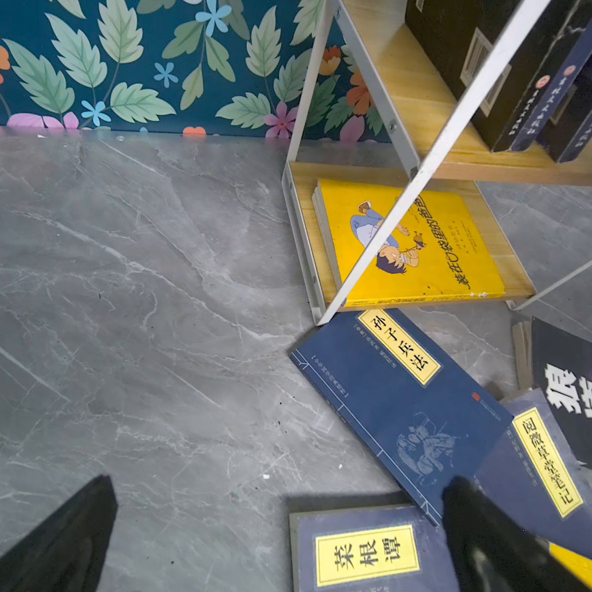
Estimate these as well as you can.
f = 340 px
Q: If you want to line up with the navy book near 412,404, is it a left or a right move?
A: right
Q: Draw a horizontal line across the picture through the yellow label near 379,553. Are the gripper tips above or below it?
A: above
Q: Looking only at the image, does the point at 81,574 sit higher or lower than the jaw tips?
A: lower
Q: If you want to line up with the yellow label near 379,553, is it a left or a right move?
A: right
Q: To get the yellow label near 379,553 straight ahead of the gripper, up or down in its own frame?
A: down
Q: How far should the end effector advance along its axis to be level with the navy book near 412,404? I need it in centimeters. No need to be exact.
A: 19 centimeters
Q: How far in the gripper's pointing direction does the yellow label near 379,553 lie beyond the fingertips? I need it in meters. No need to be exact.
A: 0.10 meters
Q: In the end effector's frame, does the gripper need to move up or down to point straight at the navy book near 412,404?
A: down
